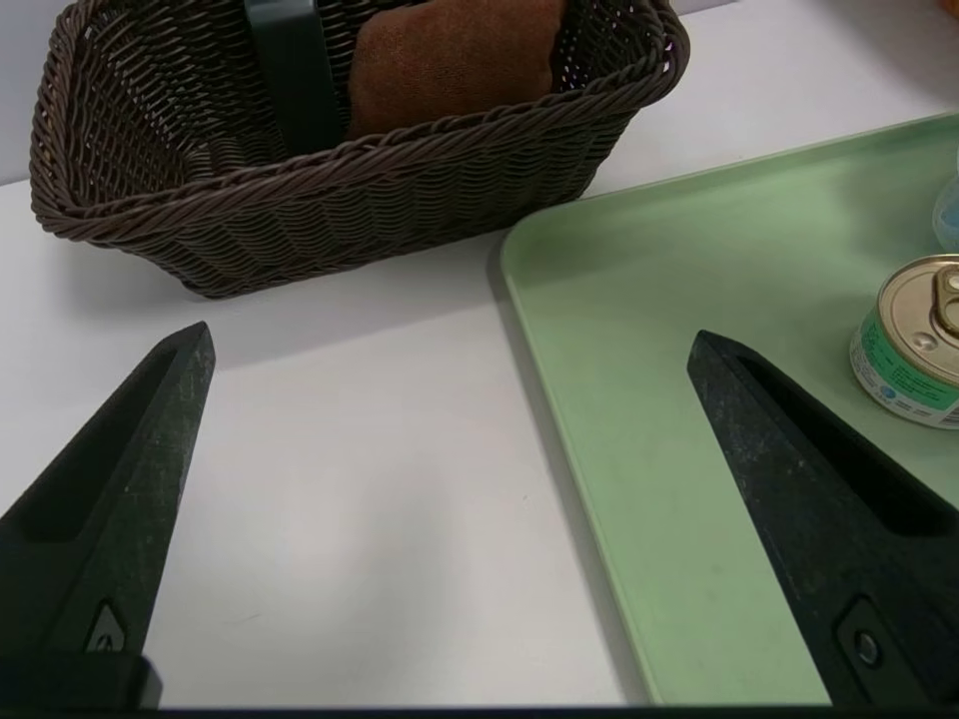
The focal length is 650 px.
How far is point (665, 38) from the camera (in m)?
0.28
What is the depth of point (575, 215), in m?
0.35
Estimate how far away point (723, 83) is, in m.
0.41
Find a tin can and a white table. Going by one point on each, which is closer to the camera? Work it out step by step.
Tin can: pixel (948, 340), depth: about 24.7 cm
White table: pixel (322, 500), depth: about 29.2 cm
Comparison: 24.7 < 29.2
Closer: tin can
